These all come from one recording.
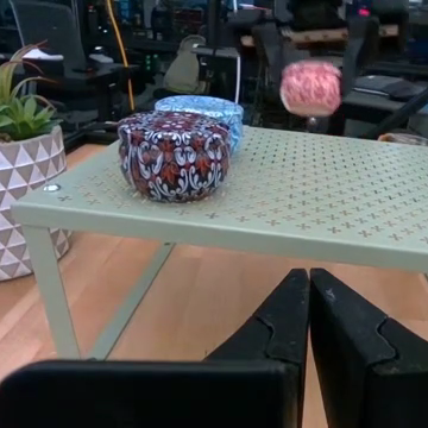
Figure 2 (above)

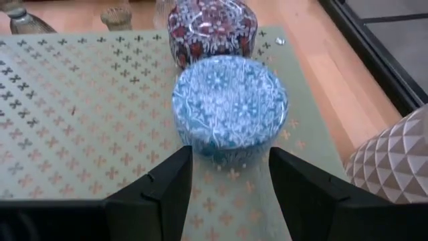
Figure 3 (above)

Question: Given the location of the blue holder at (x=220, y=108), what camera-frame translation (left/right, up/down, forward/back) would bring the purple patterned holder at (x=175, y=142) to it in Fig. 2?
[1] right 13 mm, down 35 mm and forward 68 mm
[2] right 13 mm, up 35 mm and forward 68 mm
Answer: 2

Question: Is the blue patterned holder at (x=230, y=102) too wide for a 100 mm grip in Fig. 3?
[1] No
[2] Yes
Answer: 1

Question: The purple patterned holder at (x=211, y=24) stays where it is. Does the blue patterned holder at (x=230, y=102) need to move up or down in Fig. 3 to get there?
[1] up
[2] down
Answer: 1

